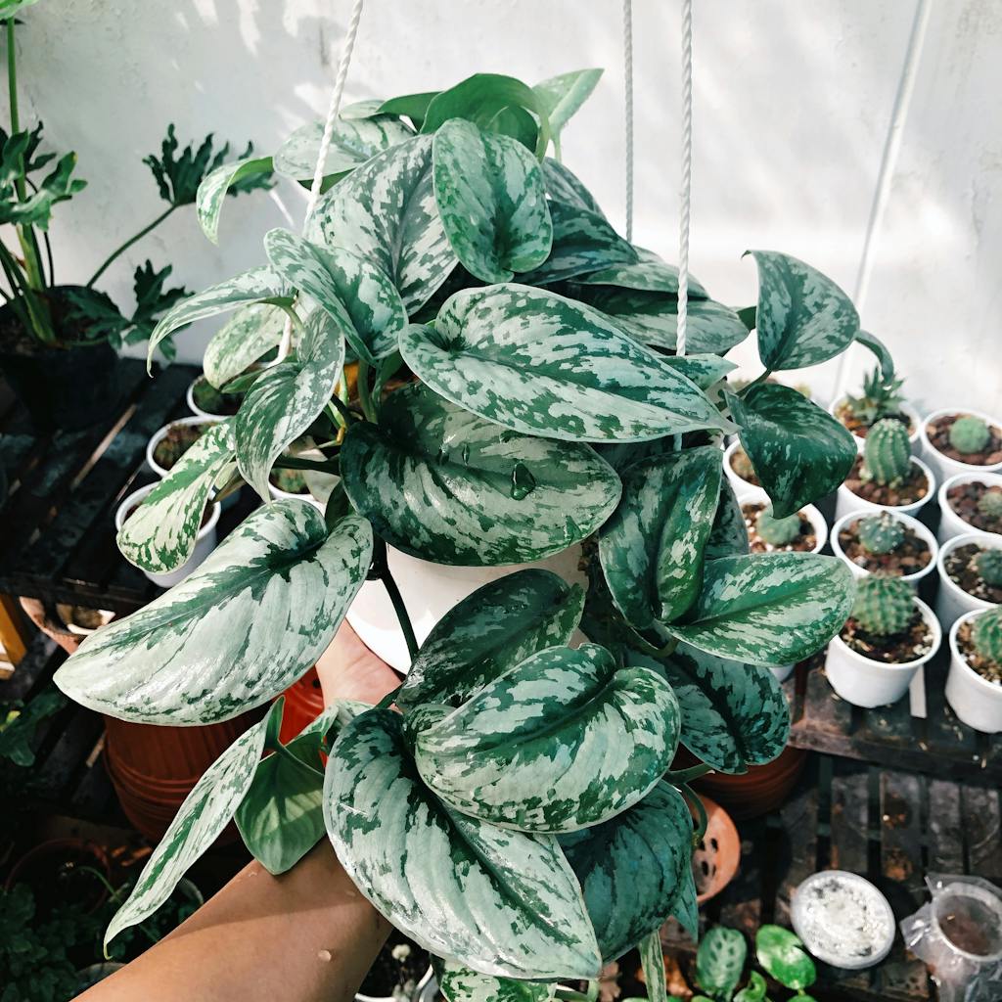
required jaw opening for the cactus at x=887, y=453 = 1.6 inches
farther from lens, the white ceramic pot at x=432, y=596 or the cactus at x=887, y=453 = the cactus
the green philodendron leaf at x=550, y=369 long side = 5.4 inches
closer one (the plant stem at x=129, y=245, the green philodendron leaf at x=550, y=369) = the green philodendron leaf
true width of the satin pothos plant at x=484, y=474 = 15.4 inches
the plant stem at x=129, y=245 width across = 0.2 inches
